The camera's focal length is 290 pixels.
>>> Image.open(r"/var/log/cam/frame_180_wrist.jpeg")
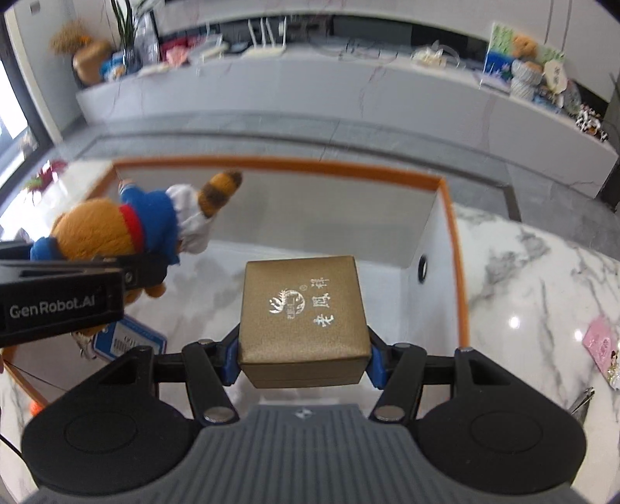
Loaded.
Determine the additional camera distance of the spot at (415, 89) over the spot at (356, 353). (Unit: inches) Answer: 31.0
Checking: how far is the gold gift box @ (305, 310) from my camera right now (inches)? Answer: 4.5
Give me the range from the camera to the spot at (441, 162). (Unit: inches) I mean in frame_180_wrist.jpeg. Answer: 37.5
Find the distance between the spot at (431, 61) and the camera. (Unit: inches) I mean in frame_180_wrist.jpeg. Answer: 35.2
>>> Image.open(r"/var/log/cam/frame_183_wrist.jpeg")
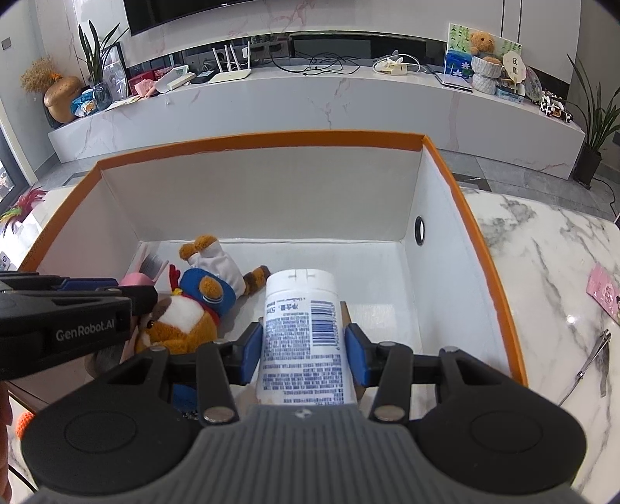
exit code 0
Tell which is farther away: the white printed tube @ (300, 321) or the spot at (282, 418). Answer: white printed tube @ (300, 321)
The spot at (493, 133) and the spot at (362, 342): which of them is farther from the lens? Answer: spot at (493, 133)
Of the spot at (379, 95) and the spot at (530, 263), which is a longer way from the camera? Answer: spot at (379, 95)
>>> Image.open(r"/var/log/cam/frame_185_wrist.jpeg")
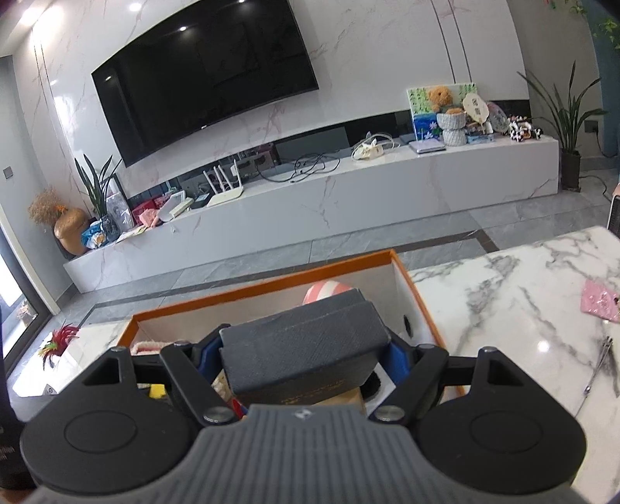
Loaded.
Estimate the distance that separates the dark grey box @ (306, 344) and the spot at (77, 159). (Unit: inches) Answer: 98.6
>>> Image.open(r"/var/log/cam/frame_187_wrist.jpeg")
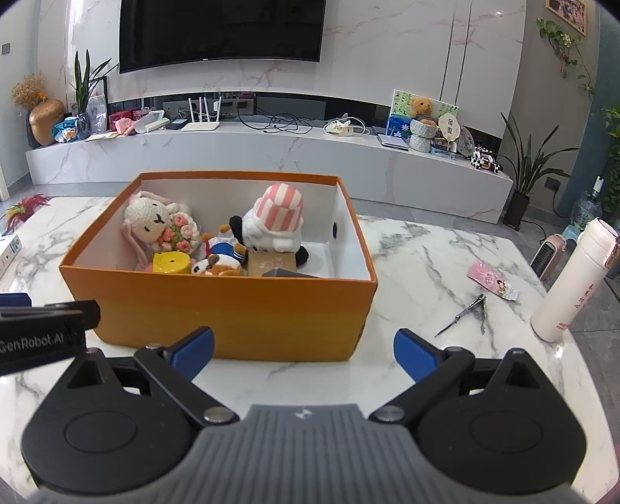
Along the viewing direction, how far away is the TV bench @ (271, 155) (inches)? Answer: 54.8
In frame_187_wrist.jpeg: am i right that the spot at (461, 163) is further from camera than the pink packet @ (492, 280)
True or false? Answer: True
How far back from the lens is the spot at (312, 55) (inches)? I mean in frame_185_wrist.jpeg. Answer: 45.1
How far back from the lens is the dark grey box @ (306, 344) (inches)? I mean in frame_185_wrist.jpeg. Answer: 4.1
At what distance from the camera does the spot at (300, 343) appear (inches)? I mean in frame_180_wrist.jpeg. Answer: 4.1
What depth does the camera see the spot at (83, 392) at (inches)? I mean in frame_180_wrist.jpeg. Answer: 2.1
